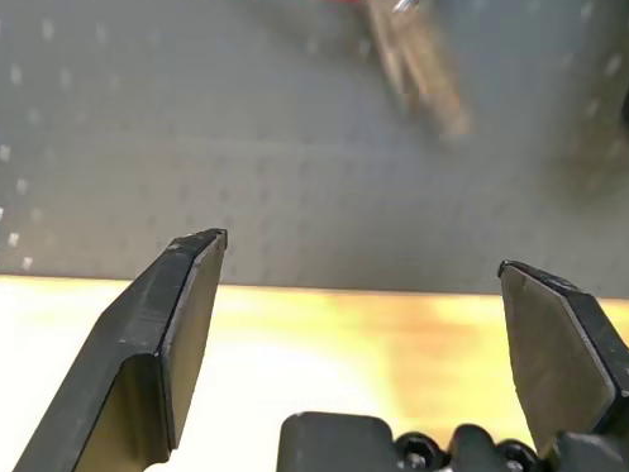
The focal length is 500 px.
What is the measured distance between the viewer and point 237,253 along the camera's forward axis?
34.0 cm

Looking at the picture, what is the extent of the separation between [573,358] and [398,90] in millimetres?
185

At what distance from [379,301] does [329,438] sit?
287 mm

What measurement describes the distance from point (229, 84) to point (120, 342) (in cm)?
19.3

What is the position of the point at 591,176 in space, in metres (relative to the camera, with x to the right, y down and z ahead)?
(0.165, -0.035, 0.288)

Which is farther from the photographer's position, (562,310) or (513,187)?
(513,187)

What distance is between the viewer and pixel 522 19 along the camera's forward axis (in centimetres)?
21.9

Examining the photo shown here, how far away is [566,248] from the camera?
337 mm

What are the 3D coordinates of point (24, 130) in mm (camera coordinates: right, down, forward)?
(-156, -56, 270)

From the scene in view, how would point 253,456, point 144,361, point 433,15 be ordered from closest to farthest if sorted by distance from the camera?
point 144,361 < point 433,15 < point 253,456

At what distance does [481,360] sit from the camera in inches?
12.27

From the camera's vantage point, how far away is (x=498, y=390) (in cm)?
29.6

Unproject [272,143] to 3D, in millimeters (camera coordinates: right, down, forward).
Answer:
(-23, -50, 273)

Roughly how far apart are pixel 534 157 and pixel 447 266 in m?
0.102

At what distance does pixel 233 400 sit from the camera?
11.86 inches

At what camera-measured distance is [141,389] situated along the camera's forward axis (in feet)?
0.254

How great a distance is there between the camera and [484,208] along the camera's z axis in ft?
1.009

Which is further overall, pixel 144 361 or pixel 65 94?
pixel 65 94

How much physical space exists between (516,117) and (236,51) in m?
0.148

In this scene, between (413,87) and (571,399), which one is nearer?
(571,399)

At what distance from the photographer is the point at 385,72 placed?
0.239 m

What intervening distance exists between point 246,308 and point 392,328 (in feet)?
0.336

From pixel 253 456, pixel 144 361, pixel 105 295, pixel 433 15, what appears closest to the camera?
pixel 144 361
